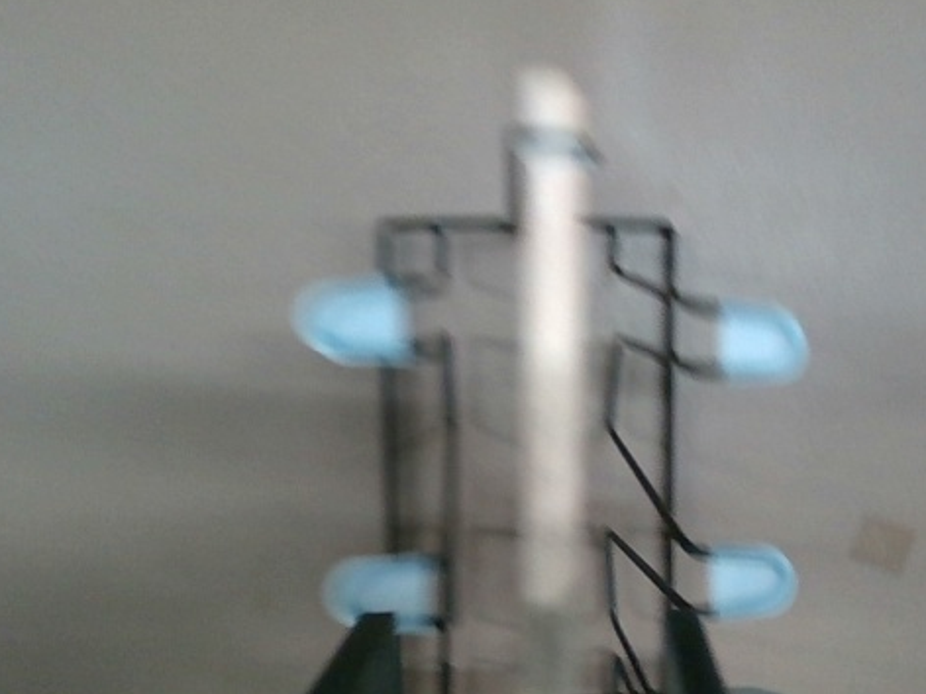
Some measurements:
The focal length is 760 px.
<question>Is the gripper's aim off the wooden rod @ x=548, y=371 by no more than 0.9 inches?</question>
<answer>no</answer>
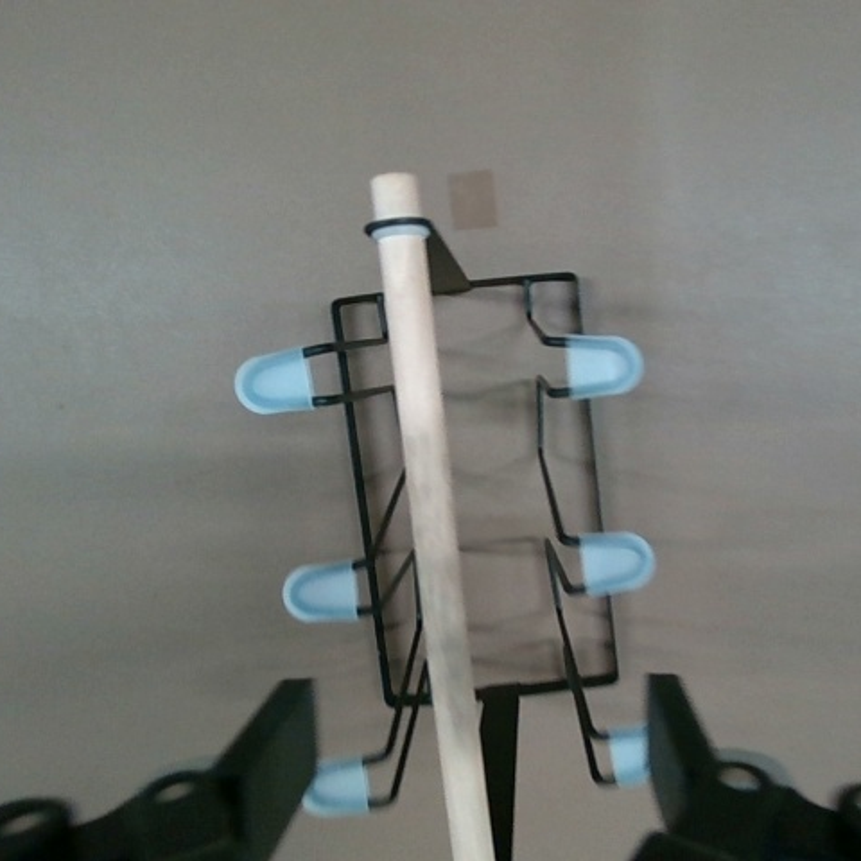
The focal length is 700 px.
<question>Is the gripper's aim off the black cup holder @ x=485, y=504 by no more than 1.2 inches?</question>
<answer>yes</answer>
